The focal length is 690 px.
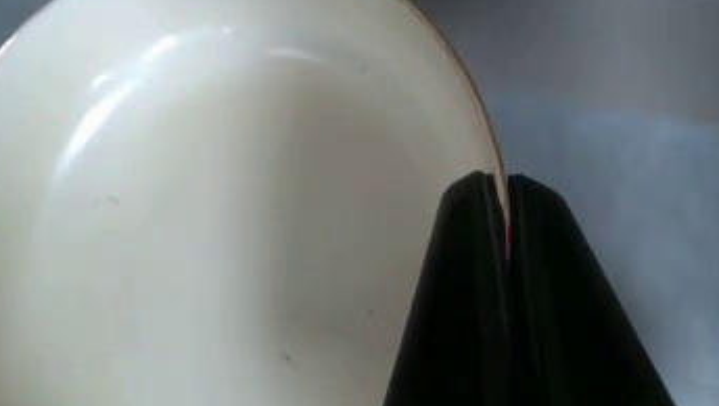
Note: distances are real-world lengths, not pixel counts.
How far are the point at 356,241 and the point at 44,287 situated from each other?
7.9 cm

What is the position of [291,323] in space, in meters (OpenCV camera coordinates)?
(-0.016, 0.029, 0.168)

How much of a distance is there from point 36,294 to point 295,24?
3.62 inches

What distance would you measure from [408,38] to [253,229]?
61 millimetres

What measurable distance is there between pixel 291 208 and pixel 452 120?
0.05 m

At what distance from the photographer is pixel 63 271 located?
182mm

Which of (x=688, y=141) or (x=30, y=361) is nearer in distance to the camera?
(x=30, y=361)

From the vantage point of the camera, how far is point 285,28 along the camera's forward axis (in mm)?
170

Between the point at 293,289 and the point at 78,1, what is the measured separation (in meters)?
0.09

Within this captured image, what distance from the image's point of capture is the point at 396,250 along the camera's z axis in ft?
0.52

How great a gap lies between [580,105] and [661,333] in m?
0.26

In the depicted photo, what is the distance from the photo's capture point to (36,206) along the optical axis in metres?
0.18

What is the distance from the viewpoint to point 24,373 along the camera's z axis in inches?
6.85

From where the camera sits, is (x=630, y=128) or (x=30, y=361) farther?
(x=630, y=128)

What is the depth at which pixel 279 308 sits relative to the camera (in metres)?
0.17

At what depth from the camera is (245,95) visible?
0.580 ft

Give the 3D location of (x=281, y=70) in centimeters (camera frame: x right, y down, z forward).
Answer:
(-1.8, -3.3, 17.3)

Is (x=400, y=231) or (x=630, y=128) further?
(x=630, y=128)

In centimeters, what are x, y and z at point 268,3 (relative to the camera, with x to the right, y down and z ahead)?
(-2.1, -4.7, 16.7)

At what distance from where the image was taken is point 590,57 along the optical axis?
61.3cm

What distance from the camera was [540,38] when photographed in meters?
0.63
